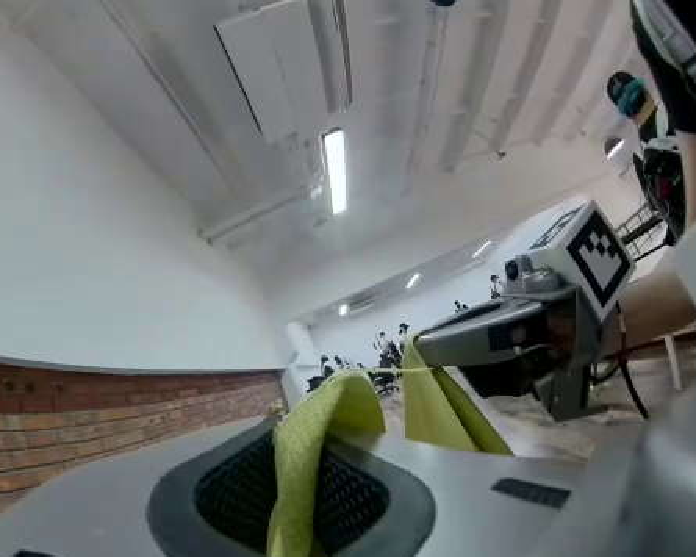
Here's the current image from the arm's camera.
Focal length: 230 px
How far is the cloth seen at [312, 495] from me, looking through this camera in meters? Just the number.
Answer:
0.07
Tell me how far into the scene the point at [211, 421] sits, measured from the camera. Report lengths in meters. Just the number.
Answer:
1.19
The point at [96, 391] is how far from the camera in meters? Just the number.
Answer:
0.50
Is the point at [177, 191] at less than 1m from the camera? True or false?
Answer:
False.
The point at [257, 196]: how much farther than the point at [257, 89] in meters? Just the number.
Answer:
1.40
Quick one: the point at [252, 232] or the point at [179, 249], which is farther out from the camera?
Answer:
point at [252, 232]
What distance is there between the point at [179, 249] and the cloth seen at [312, 495] in meters? Just the number.
Answer:
1.88
distance from the point at [177, 191] to the point at [257, 89] in meters? Just the number.
Answer:
1.26
